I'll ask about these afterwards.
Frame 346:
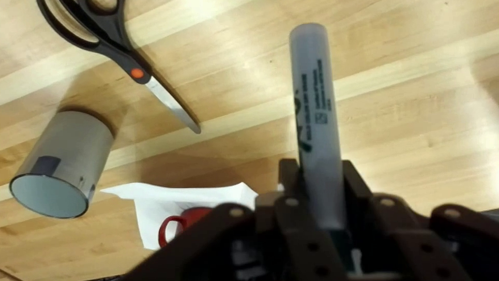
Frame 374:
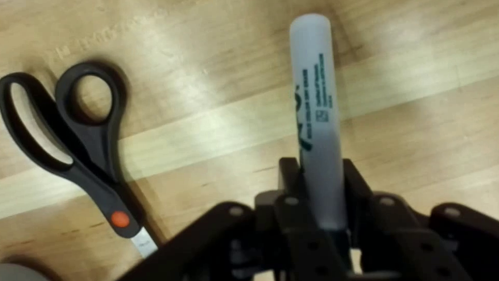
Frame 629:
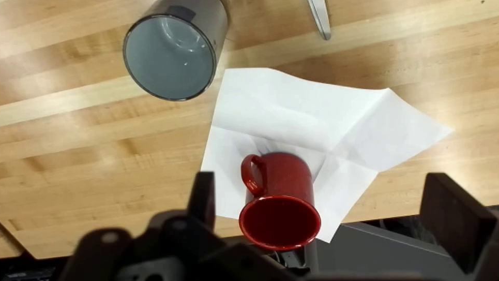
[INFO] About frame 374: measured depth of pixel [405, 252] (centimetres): 9.4
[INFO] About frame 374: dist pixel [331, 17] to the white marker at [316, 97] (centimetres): 4.7
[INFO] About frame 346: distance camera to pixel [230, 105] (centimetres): 39.7
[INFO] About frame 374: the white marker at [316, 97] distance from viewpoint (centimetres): 15.5
